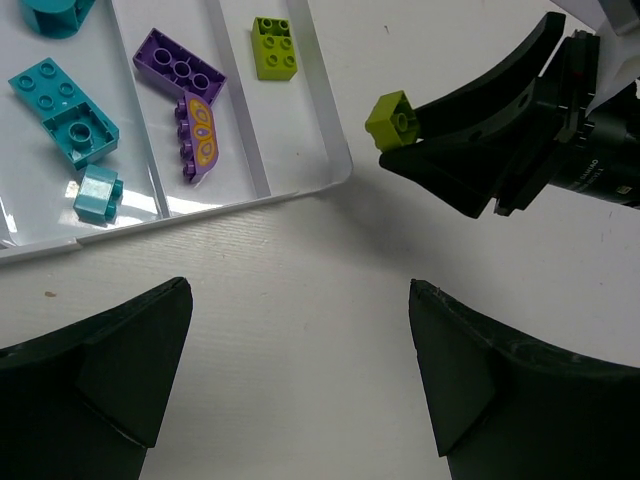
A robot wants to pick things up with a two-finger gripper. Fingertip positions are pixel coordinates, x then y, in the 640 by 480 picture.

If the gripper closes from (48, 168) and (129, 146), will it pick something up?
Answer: Yes

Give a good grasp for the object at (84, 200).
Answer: [[53, 179], [137, 161]]

